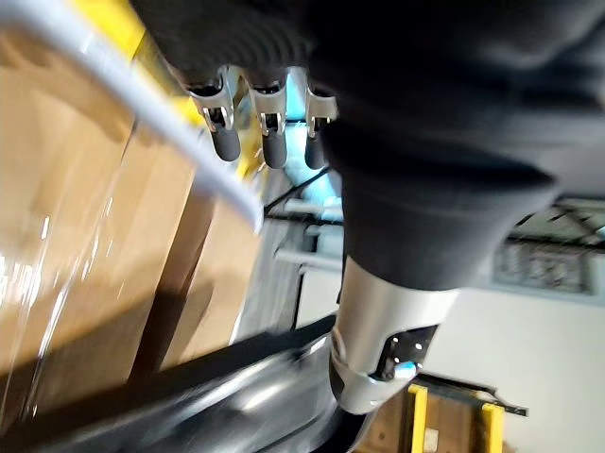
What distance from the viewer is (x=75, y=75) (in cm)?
12.9

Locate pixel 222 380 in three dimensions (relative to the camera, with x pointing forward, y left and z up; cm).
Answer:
(14.6, 4.5, -7.4)

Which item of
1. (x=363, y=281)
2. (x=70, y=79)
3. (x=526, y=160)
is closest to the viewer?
(x=526, y=160)

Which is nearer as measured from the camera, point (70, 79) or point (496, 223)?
point (496, 223)

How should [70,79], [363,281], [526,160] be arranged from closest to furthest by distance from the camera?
[526,160], [363,281], [70,79]

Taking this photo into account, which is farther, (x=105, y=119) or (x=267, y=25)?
(x=105, y=119)

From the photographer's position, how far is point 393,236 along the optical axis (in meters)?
0.067

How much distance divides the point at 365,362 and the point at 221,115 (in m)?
0.123

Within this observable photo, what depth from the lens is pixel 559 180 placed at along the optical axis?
0.059 meters

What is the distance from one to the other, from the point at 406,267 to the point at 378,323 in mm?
22

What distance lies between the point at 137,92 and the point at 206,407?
176 millimetres

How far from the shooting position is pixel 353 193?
0.067 meters

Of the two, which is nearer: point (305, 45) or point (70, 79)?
point (305, 45)

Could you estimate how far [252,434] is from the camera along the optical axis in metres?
0.169

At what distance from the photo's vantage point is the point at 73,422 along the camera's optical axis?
0.357ft

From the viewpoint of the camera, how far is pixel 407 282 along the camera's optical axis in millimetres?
72

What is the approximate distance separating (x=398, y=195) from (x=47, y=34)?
15.9cm

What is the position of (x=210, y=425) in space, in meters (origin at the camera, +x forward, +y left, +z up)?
(0.147, 0.052, -0.098)

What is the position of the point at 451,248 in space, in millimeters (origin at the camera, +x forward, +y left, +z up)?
(66, -32, -3)

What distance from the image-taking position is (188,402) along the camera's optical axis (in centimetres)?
13.6

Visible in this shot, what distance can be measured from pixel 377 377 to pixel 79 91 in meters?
0.176

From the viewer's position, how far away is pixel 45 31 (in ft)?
0.382

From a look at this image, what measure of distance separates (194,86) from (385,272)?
0.320 feet
